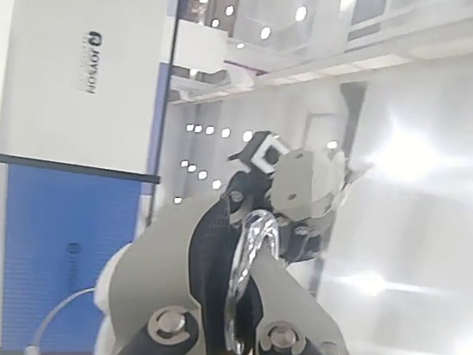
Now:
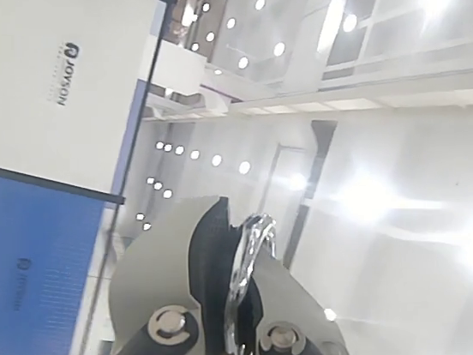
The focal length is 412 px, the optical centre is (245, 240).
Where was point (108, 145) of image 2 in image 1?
[139, 127]
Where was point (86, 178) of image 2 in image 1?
[122, 163]
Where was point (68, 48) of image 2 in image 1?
[92, 37]
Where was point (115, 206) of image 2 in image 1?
[151, 189]
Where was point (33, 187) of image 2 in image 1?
[74, 175]
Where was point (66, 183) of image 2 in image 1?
[104, 169]
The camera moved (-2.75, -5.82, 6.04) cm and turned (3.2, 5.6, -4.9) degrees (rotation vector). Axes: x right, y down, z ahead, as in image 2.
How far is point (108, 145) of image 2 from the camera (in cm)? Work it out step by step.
Same point in image 1: (139, 127)
Lens distortion: small
With the camera's turn undone = (139, 127) rotated by (-3.2, -5.6, 4.9) degrees = (106, 138)
Disparity in y = 138 - 145 = -7 px, too small to triangulate
Estimated depth ~ 290.2 cm
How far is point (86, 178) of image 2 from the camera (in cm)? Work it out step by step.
Same point in image 1: (122, 163)
Lens distortion: small
With the camera's turn undone = (122, 163) rotated by (-3.2, -5.6, 4.9) degrees = (84, 172)
Disparity in y = 172 - 178 = -6 px, too small to triangulate
Estimated depth ~ 293.1 cm
